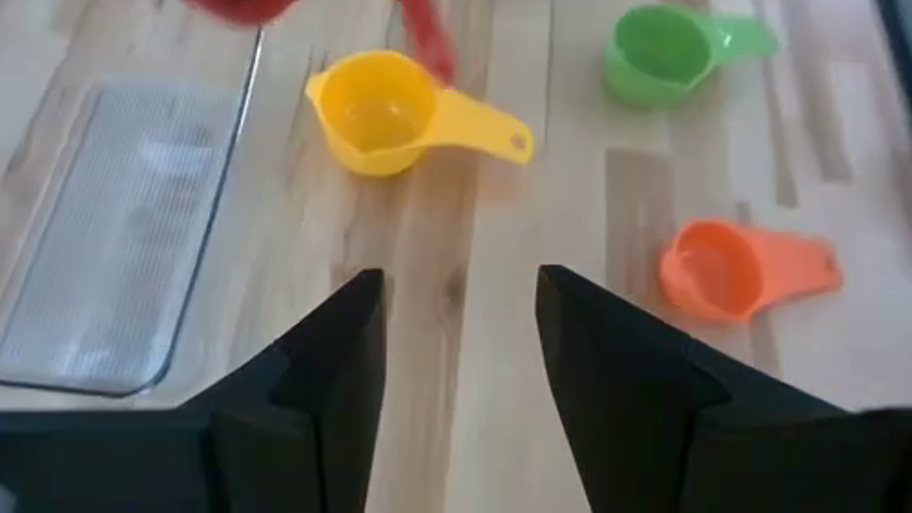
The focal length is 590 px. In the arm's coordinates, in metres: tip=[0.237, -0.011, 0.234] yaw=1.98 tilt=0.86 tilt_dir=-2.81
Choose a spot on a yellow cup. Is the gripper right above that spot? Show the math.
Yellow cup: pixel (391, 114)
Spot straight below the gripper: (390, 441)
Error right in the picture ≈ -0.002 m
Error up in the picture ≈ 0.206 m
Picture right, in the arm's axes = (cos(yaw), sin(yaw)) = (cos(1.98), sin(1.98)) = (-0.398, 0.917)
Picture up, in the arm's axes = (-sin(yaw), cos(yaw)) = (-0.917, -0.398)
Move = error right × picture right + error up × picture up = -0.002 × (-0.398, 0.917) + 0.206 × (-0.917, -0.398) = (-0.188, -0.084) m
Target = tip + move = (0.237, -0.011) + (-0.188, -0.084) = (0.049, -0.095) m
Length of the move = √((-0.188)² + (-0.084)²) = 0.206 m
Lined up (within 0.02 m)? 0.206 ≥ 0.02, so no
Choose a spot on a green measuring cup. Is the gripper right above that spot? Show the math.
Green measuring cup: pixel (670, 44)
Spot straight below the gripper: (390, 441)
Error right in the picture ≈ 0.203 m
Error up in the picture ≈ 0.269 m
Picture right, in the arm's axes = (cos(yaw), sin(yaw)) = (cos(1.98), sin(1.98)) = (-0.398, 0.917)
Picture up, in the arm's axes = (-sin(yaw), cos(yaw)) = (-0.917, -0.398)
Move = error right × picture right + error up × picture up = 0.203 × (-0.398, 0.917) + 0.269 × (-0.917, -0.398) = (-0.327, 0.079) m
Target = tip + move = (0.237, -0.011) + (-0.327, 0.079) = (-0.090, 0.068) m
Length of the move = √((-0.327)² + 0.079²) = 0.336 m
Lined up (within 0.02 m)? 0.336 ≥ 0.02, so no
